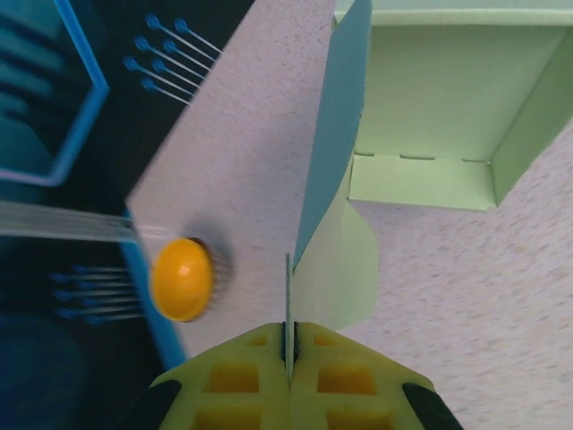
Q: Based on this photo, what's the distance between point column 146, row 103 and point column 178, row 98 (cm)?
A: Straight line: 5.7 cm.
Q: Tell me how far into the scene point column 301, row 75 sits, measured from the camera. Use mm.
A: The depth is 492 mm.
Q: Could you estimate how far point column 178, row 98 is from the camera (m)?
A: Depth: 0.634 m.
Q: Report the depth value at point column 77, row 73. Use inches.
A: Approximately 20.5 in.
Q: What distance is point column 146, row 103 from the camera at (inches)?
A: Around 24.0 in.
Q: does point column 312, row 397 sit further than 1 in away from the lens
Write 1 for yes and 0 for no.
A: 1
